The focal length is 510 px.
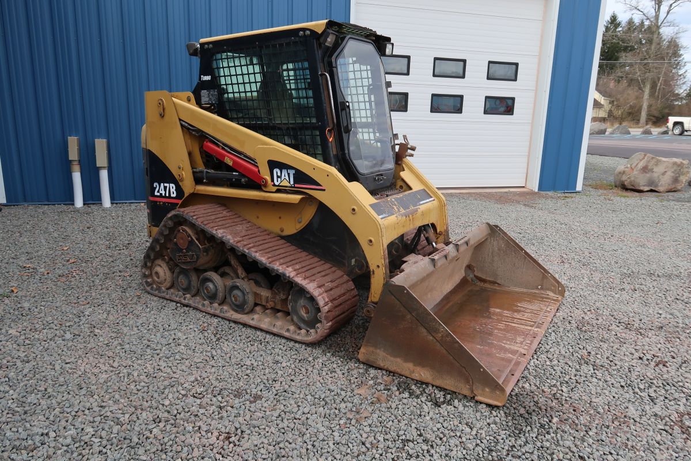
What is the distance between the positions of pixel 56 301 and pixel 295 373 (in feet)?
7.91

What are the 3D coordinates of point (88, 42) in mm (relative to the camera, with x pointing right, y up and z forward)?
(-3872, 2823, 7617)

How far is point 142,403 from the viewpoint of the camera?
9.37ft

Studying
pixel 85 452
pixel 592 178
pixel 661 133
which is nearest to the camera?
pixel 85 452

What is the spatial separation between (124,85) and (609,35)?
4842 centimetres

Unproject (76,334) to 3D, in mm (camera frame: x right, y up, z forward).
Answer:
(-1968, -761, 3705)

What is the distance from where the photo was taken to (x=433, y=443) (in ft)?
8.51

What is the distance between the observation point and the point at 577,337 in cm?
383

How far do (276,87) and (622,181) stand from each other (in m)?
9.67

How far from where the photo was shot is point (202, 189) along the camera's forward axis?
14.4 feet

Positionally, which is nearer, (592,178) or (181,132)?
(181,132)

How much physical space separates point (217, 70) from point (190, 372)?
99.7 inches

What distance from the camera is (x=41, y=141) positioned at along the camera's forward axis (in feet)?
25.6

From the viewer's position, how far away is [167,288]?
446 cm

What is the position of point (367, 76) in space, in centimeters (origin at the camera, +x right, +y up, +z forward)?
(19, 131, 430)

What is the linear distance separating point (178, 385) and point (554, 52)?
31.6ft

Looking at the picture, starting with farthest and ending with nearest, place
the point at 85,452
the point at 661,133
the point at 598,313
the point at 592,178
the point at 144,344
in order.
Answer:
the point at 661,133
the point at 592,178
the point at 598,313
the point at 144,344
the point at 85,452

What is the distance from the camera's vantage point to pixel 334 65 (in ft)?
12.6

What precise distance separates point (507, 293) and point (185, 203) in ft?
9.73

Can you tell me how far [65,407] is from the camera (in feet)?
9.19

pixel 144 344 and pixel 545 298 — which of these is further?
pixel 545 298

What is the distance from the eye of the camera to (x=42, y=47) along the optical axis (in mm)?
7469
